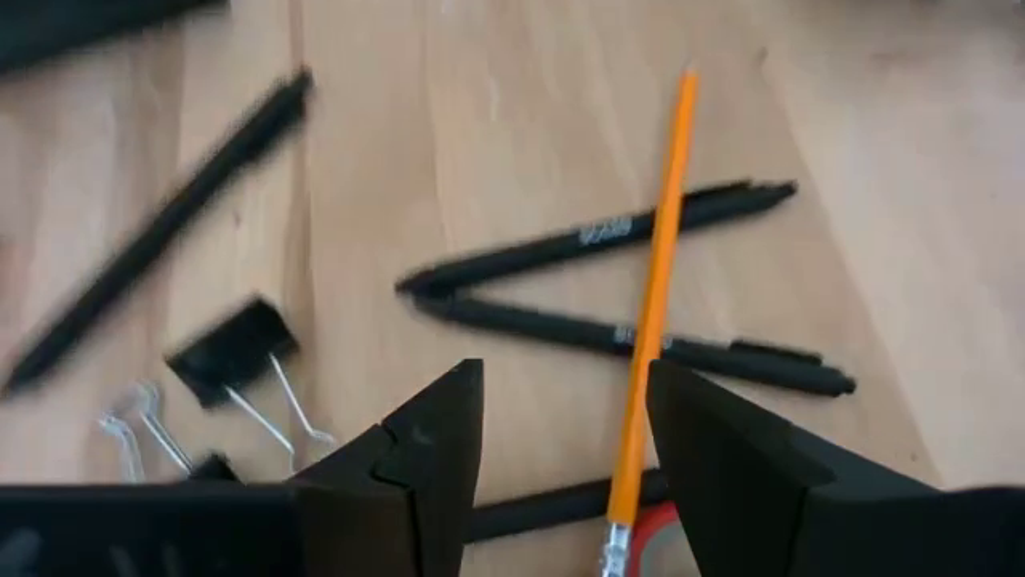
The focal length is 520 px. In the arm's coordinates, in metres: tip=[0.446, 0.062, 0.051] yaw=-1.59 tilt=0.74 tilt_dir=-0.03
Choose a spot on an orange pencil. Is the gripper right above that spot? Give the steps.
Orange pencil: pixel (657, 305)
Going straight down, the gripper lands at: (547, 418)
Error right in the picture ~ 0.035 m
Error up in the picture ~ 0.035 m
Picture right, in the arm's axes = (cos(yaw), sin(yaw)) = (cos(-1.59), sin(-1.59)) = (-0.019, -1.000)
Picture up, in the arm's axes = (-sin(yaw), cos(yaw)) = (1.000, -0.019)
Move = error right * picture right + error up * picture up = 0.035 * (-0.019, -1.000) + 0.035 * (1.000, -0.019) = (0.034, -0.036) m
New position = tip + move = (0.446, 0.062) + (0.034, -0.036) = (0.480, 0.026) m
Length of the move = sqrt(0.034**2 + (-0.036)**2) = 0.050 m
Lined up (within 0.02 m)? 0.050 >= 0.02, so no
